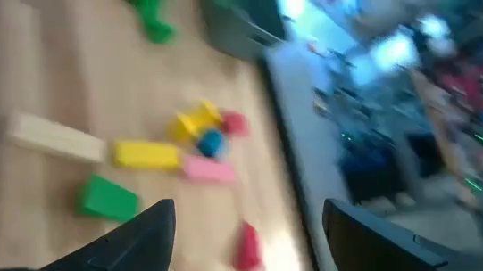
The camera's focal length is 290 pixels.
To push the yellow block at pixel (137, 154) aside, should the gripper travel along the left or right part of the frame?
left
Would the pink bar have to move leftward in the image to sit directly above or below the green wedge block at pixel (109, 201)?
yes
If the pink bar's image x-coordinate (increasing rightward) were mistakenly reported using the green wedge block at pixel (109, 201)'s, would the value be too large or too small?
too small
Suppose the picture is shown in a mirror. Does the yellow block at pixel (137, 154) then appear on the left?
no
If the photo is revealed on screen with a downward wipe, which of the green wedge block at pixel (109, 201) or the yellow block at pixel (137, 154) shows up first?
the yellow block
